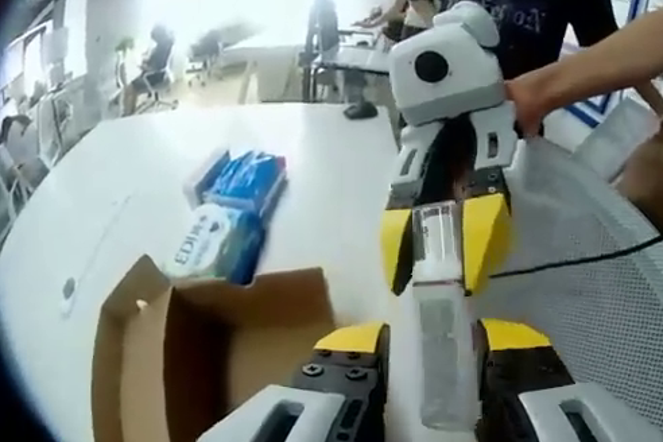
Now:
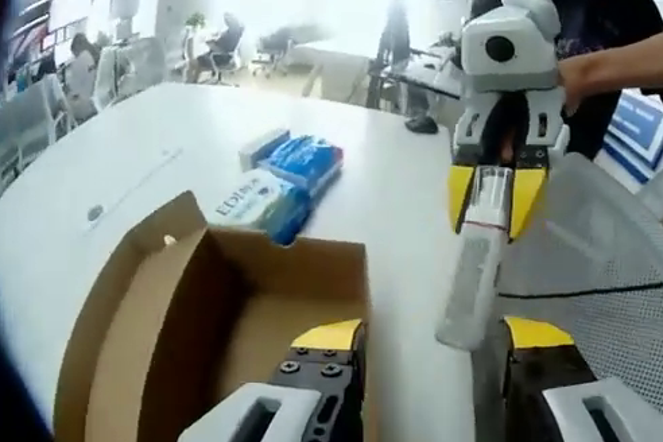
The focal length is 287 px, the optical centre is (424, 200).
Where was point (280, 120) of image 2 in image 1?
[220, 137]
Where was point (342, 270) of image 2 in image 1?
[305, 296]
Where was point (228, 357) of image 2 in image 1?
[228, 401]
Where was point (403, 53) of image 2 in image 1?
[332, 37]
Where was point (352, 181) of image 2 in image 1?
[299, 188]
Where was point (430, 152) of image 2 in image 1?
[373, 137]
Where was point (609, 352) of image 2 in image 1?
[582, 327]
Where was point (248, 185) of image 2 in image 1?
[198, 224]
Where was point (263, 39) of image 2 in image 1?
[193, 46]
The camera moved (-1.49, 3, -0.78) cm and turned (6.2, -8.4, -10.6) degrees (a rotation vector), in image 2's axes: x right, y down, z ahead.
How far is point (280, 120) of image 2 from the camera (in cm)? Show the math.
Same point in image 1: (220, 137)
Lens distortion: too large to triangulate
Estimated depth ≈ 62.5 cm
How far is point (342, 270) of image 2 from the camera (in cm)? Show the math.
Same point in image 1: (305, 296)
Lens distortion: too large to triangulate
Estimated depth ≈ 25.2 cm
